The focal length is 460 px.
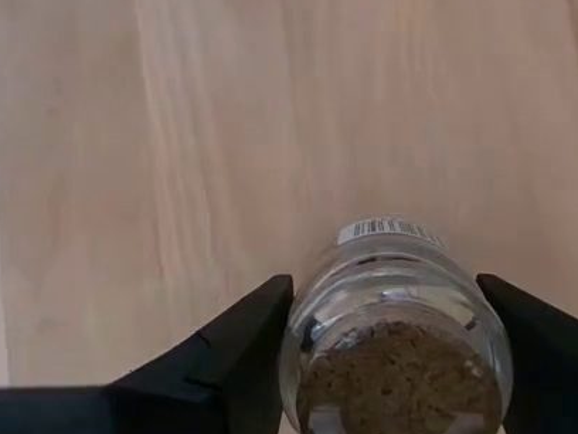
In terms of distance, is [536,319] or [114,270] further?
[114,270]

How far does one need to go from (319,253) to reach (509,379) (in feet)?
0.232

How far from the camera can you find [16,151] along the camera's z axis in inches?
5.86

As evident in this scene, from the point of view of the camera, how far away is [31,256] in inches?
5.66

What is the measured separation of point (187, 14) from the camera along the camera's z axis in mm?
150

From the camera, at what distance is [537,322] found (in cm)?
7.4

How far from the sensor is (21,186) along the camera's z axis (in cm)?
14.7

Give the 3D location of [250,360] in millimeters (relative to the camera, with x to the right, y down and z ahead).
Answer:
(-6, 22, 72)

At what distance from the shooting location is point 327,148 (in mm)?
140

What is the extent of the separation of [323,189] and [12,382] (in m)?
0.105

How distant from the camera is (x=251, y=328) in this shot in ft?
0.257

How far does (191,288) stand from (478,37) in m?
0.118

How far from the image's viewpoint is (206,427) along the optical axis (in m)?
0.057

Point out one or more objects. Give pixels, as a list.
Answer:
- small round clear jar (395, 353)

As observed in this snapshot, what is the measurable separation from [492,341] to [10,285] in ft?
0.441

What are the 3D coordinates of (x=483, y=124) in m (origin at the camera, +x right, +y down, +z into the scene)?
(0.060, -0.029, 0.137)

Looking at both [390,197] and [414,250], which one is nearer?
[414,250]

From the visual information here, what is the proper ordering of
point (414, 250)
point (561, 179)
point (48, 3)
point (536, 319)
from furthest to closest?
point (48, 3) > point (561, 179) > point (414, 250) > point (536, 319)
